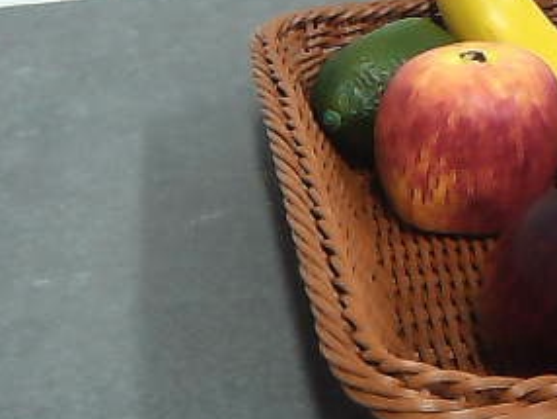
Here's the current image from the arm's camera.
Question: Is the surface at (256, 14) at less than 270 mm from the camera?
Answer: nope

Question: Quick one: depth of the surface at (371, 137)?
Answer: 386 mm

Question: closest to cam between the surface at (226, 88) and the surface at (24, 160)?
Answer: the surface at (24, 160)

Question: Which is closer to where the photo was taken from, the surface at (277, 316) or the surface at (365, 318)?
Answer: the surface at (365, 318)

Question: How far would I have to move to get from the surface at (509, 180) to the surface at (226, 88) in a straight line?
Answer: 236 mm

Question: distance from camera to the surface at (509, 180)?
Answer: 331 mm

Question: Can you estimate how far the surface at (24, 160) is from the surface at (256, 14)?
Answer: 251 mm

